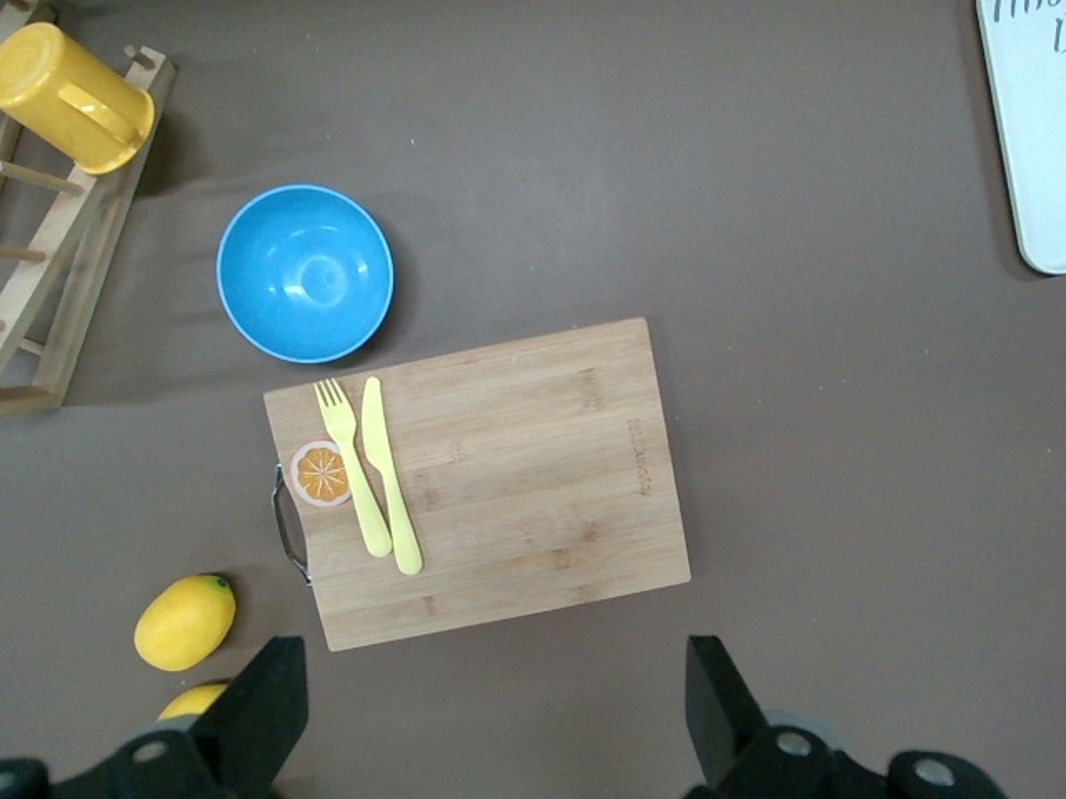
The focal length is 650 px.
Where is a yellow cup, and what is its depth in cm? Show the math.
Position in the image: (57, 87)
Edge pixels: (41, 135), (97, 60)
Span in pixels = √((97 − 41)² + (135 − 60)²) = 94 px
Actual span ≈ 6.3 cm
Distance = focal length × actual span ÷ span in pixels = 650 × 6.3 ÷ 94 = 43.6 cm
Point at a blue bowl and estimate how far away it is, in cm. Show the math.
Position in the image: (305, 262)
Edge pixels: (305, 185), (305, 362)
Span in pixels = 362 − 185 = 177 px
Actual span ≈ 13.5 cm
Distance = focal length × actual span ÷ span in pixels = 650 × 13.5 ÷ 177 = 49.6 cm
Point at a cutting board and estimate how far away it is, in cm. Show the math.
Position in the image: (530, 448)
Edge pixels: (301, 520), (668, 449)
Span in pixels = √((668 − 301)² + (520 − 449)²) = 374 px
Actual span ≈ 32.3 cm
Distance = focal length × actual span ÷ span in pixels = 650 × 32.3 ÷ 374 = 56.1 cm
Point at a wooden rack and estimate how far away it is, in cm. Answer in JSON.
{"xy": [64, 258], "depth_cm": 48.7}
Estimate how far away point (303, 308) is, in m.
0.534
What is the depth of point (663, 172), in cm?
54.2
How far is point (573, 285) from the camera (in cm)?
55.1
